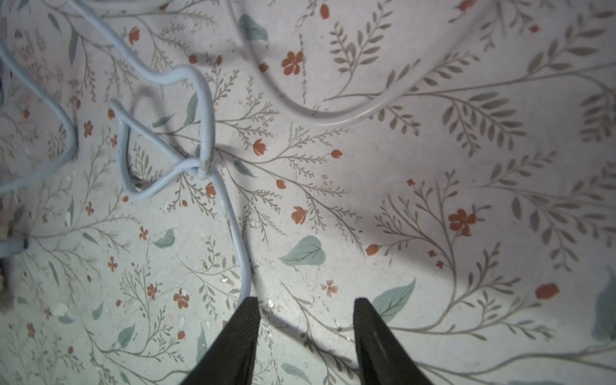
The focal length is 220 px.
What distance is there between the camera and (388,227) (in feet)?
0.44

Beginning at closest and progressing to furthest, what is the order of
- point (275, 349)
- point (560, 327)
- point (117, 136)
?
point (560, 327) < point (275, 349) < point (117, 136)

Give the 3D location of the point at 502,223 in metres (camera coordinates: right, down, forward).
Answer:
(0.105, 0.018, 0.115)

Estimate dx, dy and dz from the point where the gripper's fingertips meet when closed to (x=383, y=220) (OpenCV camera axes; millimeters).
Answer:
(48, -32, 39)

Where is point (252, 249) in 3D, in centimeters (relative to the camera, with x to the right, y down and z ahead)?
(-4.0, 4.3, 16.4)

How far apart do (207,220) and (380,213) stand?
0.14m

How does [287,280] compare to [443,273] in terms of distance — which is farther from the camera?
[287,280]

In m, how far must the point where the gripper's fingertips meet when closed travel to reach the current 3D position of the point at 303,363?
0.09

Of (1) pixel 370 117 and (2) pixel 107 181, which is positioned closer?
(1) pixel 370 117

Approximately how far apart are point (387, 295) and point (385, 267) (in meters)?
0.02

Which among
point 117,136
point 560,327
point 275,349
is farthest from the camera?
point 117,136

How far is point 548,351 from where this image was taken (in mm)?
108

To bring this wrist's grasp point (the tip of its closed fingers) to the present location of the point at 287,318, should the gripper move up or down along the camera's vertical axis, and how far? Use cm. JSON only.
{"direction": "down", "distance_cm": 3.6}

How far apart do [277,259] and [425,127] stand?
0.413ft

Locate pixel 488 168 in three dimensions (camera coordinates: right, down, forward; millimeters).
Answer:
(99, -10, 117)

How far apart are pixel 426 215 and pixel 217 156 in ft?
0.51

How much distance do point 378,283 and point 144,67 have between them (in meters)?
0.25

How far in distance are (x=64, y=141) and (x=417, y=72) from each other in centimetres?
36.0

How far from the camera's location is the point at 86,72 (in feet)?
0.76

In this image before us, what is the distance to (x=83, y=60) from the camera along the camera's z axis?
23.2cm

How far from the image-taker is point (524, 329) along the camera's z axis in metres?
0.11

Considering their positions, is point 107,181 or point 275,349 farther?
point 107,181

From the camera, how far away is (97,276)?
22.4 centimetres

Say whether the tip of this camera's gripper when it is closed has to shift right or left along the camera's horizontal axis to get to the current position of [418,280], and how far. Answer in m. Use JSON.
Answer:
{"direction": "right", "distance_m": 0.066}

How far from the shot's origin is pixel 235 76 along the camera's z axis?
0.556 feet

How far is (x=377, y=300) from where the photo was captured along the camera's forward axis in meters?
0.14

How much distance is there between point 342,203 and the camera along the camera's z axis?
142 millimetres
